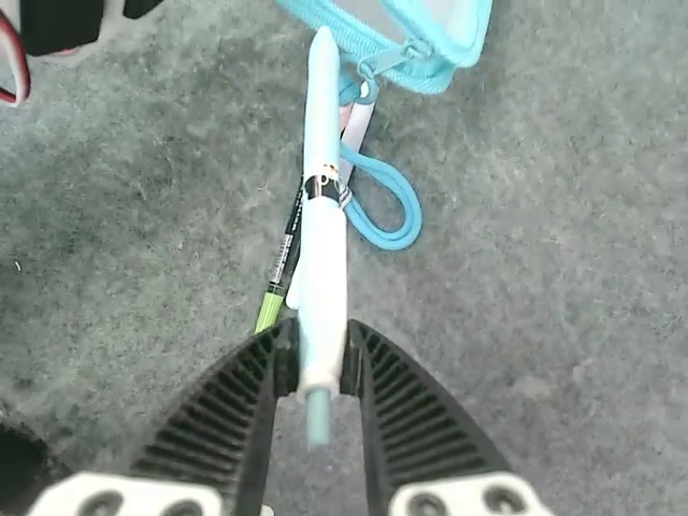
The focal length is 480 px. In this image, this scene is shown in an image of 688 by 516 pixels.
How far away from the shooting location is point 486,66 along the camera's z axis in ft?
1.11

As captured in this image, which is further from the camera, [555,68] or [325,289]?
[555,68]

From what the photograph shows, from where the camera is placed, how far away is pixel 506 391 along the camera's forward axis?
11.72 inches

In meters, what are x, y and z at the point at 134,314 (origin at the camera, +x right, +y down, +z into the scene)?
(-0.124, 0.032, 0.275)

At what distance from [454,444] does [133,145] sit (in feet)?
0.87

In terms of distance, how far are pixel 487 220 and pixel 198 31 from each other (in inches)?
8.53

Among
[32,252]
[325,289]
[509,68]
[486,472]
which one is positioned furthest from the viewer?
[509,68]

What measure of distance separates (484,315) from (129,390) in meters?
0.21

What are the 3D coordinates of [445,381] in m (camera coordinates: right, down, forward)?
(0.055, 0.074, 0.292)

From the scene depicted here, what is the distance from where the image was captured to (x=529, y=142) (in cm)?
33.6

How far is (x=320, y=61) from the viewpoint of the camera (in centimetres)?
18.3

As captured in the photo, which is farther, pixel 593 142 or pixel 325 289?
pixel 593 142

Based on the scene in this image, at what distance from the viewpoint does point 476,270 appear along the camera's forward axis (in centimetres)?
30.6

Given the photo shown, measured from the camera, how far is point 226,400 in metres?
0.10

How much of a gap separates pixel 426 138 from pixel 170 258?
17.7cm

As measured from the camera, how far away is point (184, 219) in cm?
28.4

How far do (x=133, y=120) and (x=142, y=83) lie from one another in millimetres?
24

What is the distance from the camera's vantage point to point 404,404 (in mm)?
99

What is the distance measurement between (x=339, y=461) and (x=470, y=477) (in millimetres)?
219

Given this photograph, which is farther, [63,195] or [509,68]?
[509,68]

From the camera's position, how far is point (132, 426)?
0.27 m

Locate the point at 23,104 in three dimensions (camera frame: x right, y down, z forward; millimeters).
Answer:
(-190, -88, 278)

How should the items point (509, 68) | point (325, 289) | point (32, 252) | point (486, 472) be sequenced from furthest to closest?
point (509, 68) > point (32, 252) > point (325, 289) > point (486, 472)
